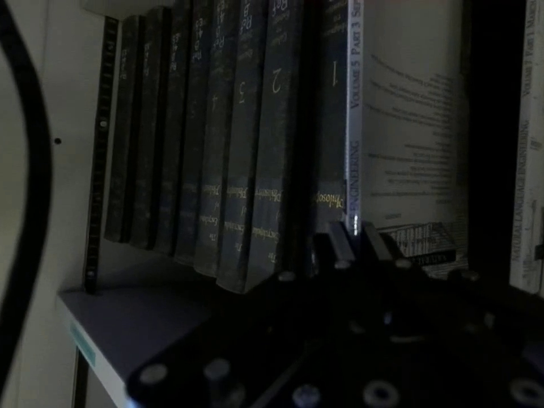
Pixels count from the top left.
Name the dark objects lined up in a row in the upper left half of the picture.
Dark encyclopedia volumes

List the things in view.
A row of dark books, some pale journals, a shelf, a black cable and a dark gripper.

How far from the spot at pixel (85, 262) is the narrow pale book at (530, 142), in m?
My estimate is 0.496m.

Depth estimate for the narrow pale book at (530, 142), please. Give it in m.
It's 0.190m away.

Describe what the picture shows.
A dark gripper reaches toward a dimly lit shelf where a row of dark volumes stands upside down beside some pale journals.

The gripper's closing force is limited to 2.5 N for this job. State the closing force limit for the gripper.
The closing force limit is 2.5 N.

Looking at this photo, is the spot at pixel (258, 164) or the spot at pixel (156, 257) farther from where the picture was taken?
The spot at pixel (156, 257) lies farther out.

